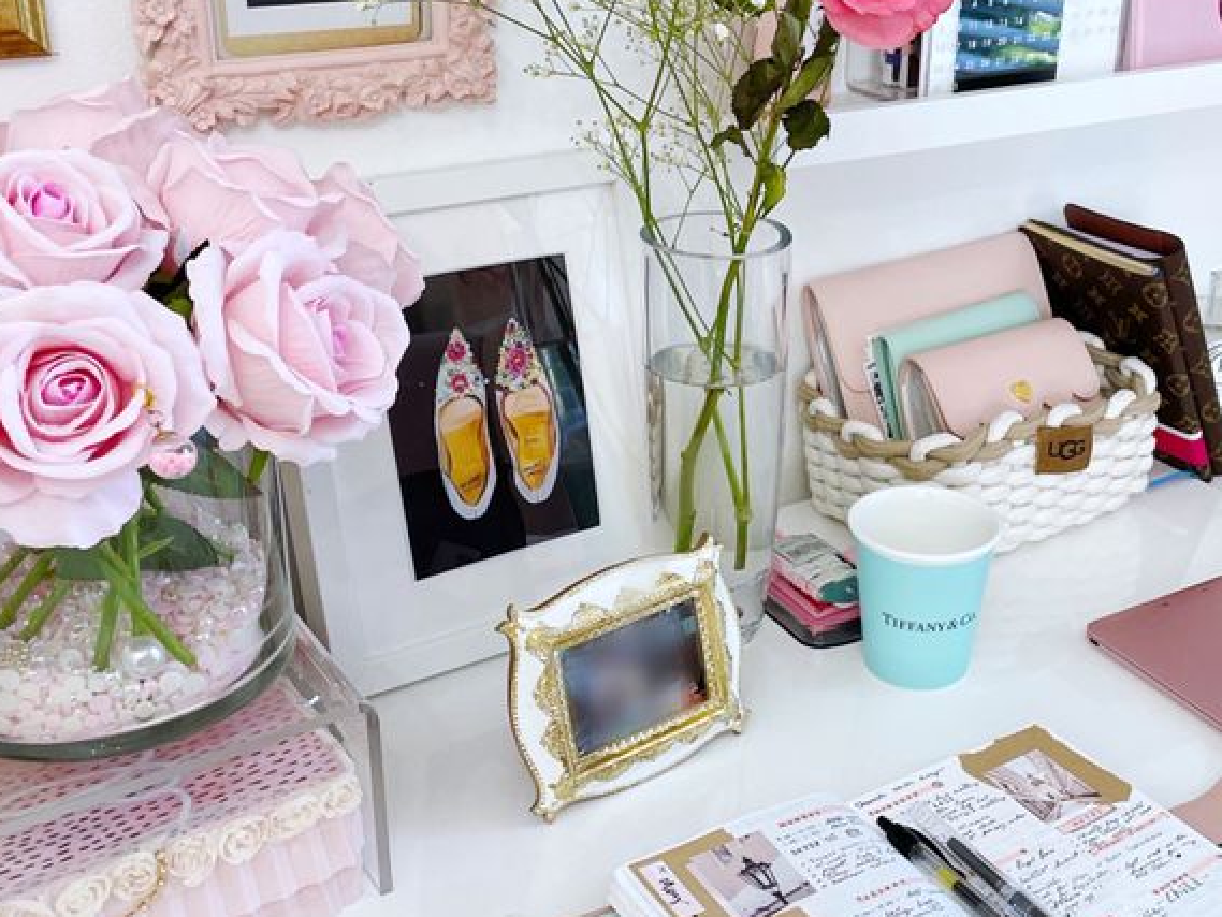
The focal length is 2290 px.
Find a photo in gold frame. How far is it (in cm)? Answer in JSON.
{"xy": [623, 675], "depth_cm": 107.7}
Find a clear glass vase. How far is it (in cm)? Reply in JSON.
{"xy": [718, 394], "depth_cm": 114.9}
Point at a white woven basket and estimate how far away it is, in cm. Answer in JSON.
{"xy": [1001, 456], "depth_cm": 126.0}
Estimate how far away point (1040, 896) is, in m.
0.996
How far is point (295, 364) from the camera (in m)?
0.881
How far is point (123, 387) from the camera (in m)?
0.849
